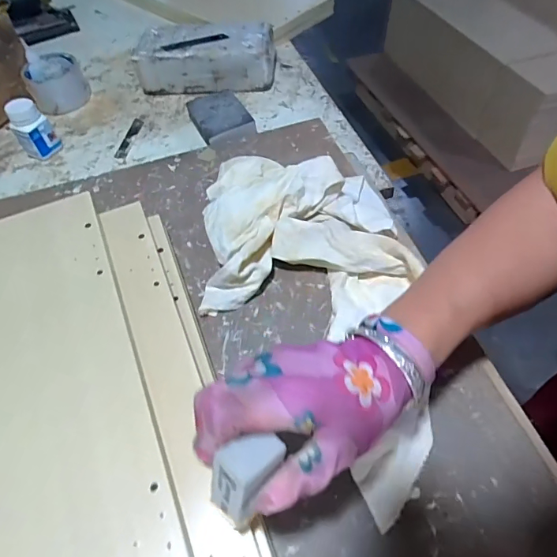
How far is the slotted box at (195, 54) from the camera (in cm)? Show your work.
Edge pixels: (132, 61), (276, 57)
True size ≈ 22.7 cm
Size in pixels = sqrt((276 - 132)^2 + (61 - 57)^2) = 144 px
Focal length ≈ 440 px
Distance from the camera = focal length * true size / size in pixels = 440 * 22.7 / 144 = 69.4 cm
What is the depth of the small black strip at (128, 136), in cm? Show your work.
Edge pixels: (140, 118), (118, 159)
True size ≈ 6.7 cm
Size in pixels = sqrt((140 - 118)^2 + (159 - 118)^2) = 47 px
Distance from the camera = focal length * true size / size in pixels = 440 * 6.7 / 47 = 62.7 cm
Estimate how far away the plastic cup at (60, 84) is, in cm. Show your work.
Edge pixels: (42, 54), (71, 112)
True size ≈ 10.1 cm
Size in pixels = sqrt((71 - 42)^2 + (112 - 54)^2) = 65 px
Distance from the camera = focal length * true size / size in pixels = 440 * 10.1 / 65 = 68.4 cm
